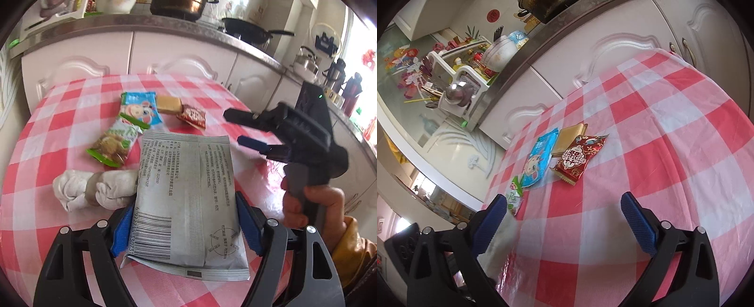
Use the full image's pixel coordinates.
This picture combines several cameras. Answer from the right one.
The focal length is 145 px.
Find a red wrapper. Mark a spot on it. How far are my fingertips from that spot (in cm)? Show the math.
Where the fingertips would meet: at (564, 193), depth ≈ 12.9 cm
Red wrapper: at (577, 158), depth ≈ 17.8 cm
Ahead = object depth − fingertip depth = 17.8 − 12.9 = 4.9 cm
Right of the fingertips ≈ 1.6 cm
Down from the fingertips ≈ -3.1 cm
Straight-line distance = √(ahead² + right² + down²) = √(4.9² + 1.6² + (-3.1)²) = 6.0 cm
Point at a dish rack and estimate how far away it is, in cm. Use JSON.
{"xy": [457, 77], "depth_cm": 38.6}
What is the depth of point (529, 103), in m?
0.463
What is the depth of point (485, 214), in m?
0.078
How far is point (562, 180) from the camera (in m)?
0.200
